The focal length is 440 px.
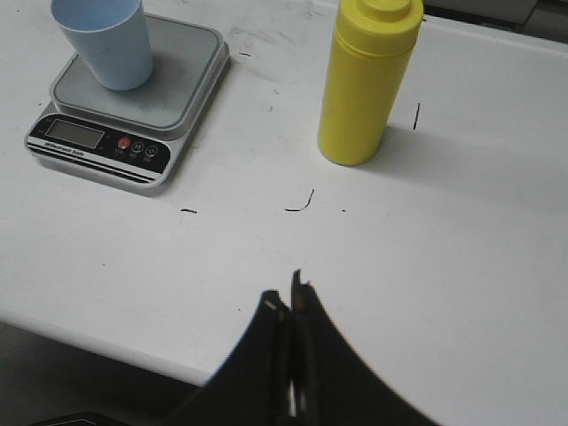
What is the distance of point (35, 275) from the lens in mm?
382

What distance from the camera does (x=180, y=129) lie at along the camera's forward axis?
0.424 m

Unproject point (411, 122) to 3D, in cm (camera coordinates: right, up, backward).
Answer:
(14.1, 8.7, -47.5)

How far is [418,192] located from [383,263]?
8.6 cm

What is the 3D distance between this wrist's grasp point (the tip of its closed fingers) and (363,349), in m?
0.266

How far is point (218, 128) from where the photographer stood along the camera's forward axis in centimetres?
46.4

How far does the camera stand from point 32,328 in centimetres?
36.4

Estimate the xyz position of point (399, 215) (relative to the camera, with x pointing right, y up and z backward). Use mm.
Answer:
(114, -12, -420)

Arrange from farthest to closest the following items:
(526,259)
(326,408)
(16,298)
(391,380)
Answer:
(526,259) → (16,298) → (391,380) → (326,408)

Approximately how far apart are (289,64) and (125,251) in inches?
11.03

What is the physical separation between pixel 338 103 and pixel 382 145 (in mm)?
115

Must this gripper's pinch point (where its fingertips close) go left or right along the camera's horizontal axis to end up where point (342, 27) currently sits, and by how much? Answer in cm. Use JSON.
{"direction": "right", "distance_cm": 4.0}

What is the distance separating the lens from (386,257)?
0.398 metres

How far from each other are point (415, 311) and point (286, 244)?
0.126 metres

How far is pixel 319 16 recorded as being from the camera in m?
0.552

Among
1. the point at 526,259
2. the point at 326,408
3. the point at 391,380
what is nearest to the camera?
the point at 326,408

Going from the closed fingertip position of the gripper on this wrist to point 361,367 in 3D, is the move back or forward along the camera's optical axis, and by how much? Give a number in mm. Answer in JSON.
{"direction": "back", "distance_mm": 41}

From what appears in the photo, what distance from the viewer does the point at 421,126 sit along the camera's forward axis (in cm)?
47.2

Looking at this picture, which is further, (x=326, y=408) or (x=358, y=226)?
(x=358, y=226)

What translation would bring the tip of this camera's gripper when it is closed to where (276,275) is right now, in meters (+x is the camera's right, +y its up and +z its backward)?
(-0.007, -0.033, -0.271)

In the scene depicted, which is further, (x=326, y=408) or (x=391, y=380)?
(x=391, y=380)

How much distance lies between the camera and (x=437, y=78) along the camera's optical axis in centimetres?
50.6

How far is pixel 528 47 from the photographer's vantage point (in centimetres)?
53.2

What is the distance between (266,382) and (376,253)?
34.1cm

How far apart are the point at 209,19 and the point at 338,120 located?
26.5 cm

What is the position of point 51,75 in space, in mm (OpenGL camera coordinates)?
(-257, 142, -494)

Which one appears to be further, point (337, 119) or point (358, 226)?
point (358, 226)
